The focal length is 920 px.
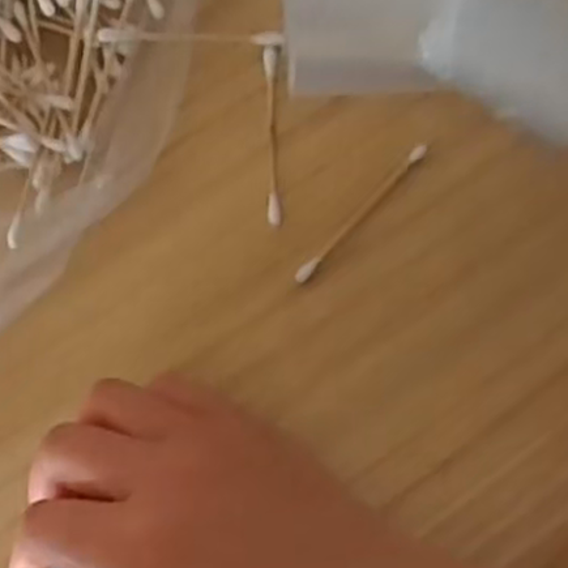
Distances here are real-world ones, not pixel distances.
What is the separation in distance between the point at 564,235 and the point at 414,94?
0.079 meters

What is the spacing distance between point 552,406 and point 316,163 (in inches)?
4.98

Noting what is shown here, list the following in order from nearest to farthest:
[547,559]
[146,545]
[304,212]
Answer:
1. [146,545]
2. [547,559]
3. [304,212]

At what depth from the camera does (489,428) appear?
1.091 feet

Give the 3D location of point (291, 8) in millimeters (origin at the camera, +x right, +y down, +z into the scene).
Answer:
(3, -106, 353)

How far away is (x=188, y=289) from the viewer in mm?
347

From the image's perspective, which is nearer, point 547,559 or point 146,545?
point 146,545

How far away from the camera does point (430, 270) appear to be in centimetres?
34.5

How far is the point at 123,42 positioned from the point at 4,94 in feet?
0.166

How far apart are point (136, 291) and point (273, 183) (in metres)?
0.066

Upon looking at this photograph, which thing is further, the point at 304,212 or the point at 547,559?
the point at 304,212

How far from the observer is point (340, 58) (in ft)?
1.181

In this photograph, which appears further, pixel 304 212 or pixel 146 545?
pixel 304 212

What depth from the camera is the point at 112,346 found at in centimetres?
34.3

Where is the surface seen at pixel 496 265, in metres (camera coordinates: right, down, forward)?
(0.080, -0.007, 0.346)

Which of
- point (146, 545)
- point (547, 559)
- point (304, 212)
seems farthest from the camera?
point (304, 212)

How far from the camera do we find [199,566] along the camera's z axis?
256mm

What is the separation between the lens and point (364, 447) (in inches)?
12.99

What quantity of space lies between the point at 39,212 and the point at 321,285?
107 millimetres

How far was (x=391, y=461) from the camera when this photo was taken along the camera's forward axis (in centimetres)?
32.9

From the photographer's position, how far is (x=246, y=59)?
36.3 centimetres

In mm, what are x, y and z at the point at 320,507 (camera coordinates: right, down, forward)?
(11, 66, 271)

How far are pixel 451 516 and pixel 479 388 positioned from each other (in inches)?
1.86
